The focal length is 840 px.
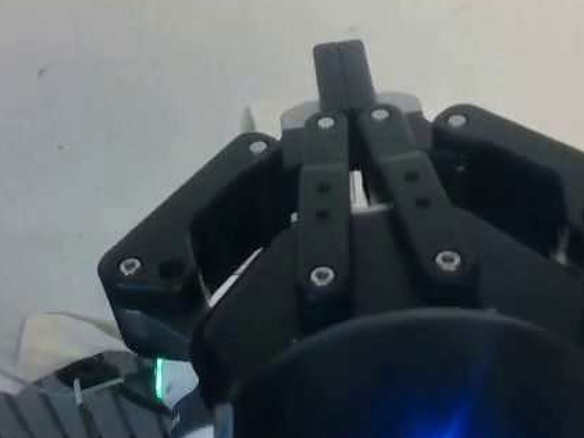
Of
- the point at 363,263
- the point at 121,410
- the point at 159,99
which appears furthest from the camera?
the point at 121,410

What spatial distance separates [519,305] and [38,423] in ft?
3.068

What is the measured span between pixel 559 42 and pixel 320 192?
49.2 centimetres

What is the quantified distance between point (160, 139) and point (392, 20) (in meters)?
0.202

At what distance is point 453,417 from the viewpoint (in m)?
0.108

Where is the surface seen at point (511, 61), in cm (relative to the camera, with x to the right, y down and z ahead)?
(15.5, -11.2, 61.2)

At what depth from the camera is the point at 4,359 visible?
2.915 ft

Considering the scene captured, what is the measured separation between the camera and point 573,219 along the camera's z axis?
0.155 metres

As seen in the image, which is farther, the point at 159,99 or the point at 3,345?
the point at 3,345

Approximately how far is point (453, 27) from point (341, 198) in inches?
18.18

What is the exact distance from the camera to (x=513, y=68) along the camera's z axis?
61.7cm

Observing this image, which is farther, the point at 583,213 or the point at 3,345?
the point at 3,345

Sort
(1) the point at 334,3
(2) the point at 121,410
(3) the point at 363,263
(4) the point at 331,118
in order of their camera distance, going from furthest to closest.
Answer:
(2) the point at 121,410 > (1) the point at 334,3 > (4) the point at 331,118 > (3) the point at 363,263

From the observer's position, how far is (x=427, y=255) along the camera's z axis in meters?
0.136

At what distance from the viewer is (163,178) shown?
690mm

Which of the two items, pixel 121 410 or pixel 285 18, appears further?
pixel 121 410

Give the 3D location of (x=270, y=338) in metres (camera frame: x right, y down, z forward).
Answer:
(-0.003, 0.019, 0.136)

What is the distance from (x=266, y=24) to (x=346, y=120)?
0.404 metres

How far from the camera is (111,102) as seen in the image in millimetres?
626

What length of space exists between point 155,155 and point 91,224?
106 millimetres

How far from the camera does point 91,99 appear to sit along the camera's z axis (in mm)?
623

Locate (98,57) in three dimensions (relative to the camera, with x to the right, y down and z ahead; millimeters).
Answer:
(-138, -115, 594)

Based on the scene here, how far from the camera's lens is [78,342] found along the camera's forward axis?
2.758 feet
